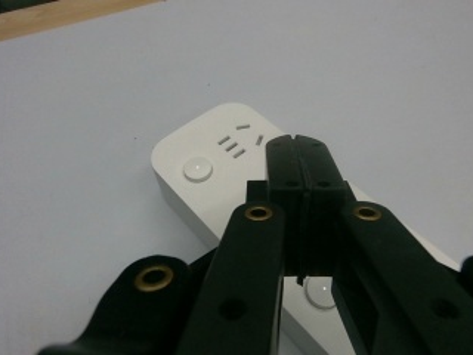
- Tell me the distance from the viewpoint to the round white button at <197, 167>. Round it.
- 16 centimeters
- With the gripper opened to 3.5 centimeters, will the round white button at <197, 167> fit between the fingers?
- yes
